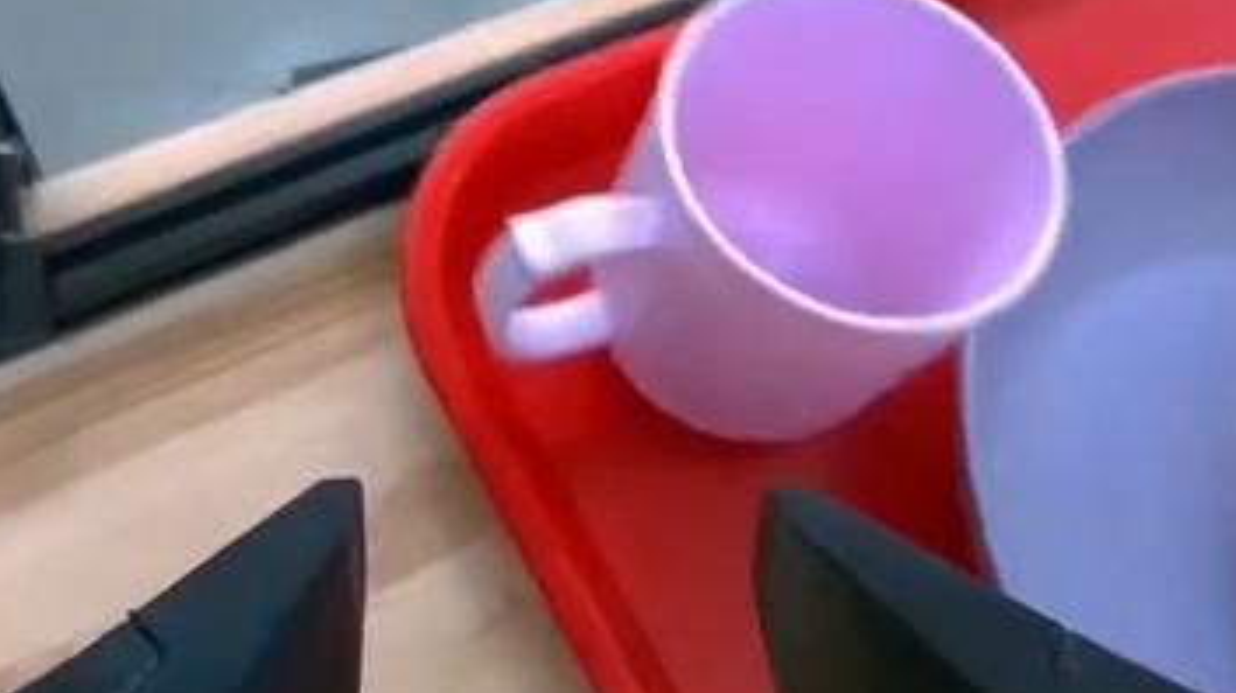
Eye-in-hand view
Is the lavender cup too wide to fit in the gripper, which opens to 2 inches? Yes.
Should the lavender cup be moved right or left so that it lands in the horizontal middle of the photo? Left.
